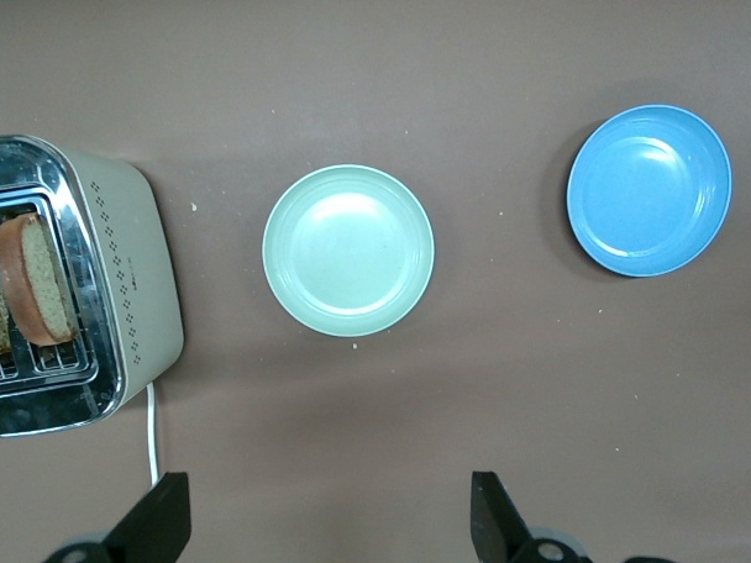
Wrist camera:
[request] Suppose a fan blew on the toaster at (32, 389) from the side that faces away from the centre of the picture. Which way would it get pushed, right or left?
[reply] right
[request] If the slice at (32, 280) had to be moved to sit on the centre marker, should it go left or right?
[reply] right
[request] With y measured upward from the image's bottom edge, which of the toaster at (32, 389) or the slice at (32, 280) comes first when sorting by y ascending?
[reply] the toaster
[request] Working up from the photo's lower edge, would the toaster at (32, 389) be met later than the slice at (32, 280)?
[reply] no
